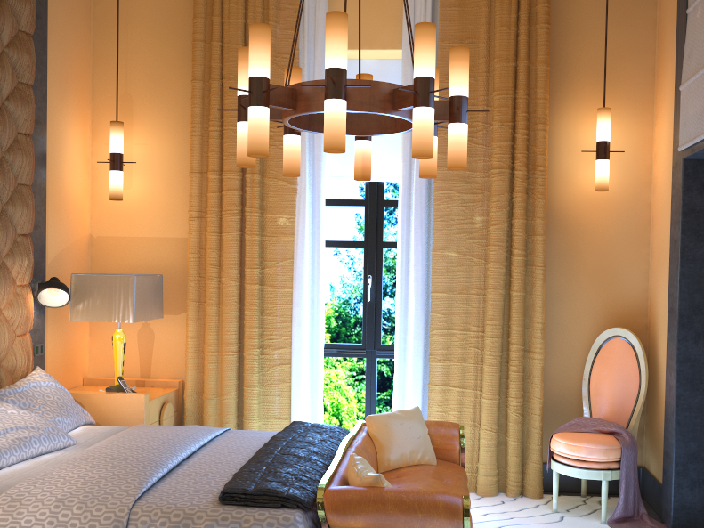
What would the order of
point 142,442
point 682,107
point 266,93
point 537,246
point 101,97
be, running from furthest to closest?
point 101,97
point 537,246
point 682,107
point 142,442
point 266,93

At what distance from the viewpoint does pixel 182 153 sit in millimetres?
5644

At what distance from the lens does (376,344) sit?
18.7 feet

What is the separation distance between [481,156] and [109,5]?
2.83 meters

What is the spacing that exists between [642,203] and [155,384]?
11.7 feet

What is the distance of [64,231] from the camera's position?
5361 mm

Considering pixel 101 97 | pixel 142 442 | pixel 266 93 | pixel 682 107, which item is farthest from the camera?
pixel 101 97

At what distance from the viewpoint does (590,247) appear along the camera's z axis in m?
5.28

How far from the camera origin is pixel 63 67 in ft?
17.5

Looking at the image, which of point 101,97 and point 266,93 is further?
point 101,97

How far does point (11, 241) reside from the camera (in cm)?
455

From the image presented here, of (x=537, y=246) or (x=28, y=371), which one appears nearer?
(x=28, y=371)

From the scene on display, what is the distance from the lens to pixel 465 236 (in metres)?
5.24

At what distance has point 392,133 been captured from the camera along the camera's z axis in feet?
12.4

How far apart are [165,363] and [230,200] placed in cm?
127

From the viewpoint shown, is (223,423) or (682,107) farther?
(223,423)

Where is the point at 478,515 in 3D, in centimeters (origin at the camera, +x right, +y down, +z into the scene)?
(77, 153, 471)

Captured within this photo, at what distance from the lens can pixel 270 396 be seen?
5408 mm

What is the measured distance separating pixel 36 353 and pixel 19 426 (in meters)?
1.06

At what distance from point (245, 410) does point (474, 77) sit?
2706 millimetres

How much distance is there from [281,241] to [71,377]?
1.72m

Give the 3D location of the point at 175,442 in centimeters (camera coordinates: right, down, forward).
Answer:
(-89, 90, 399)

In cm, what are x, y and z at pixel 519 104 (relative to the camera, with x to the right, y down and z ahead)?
(109, -104, 515)
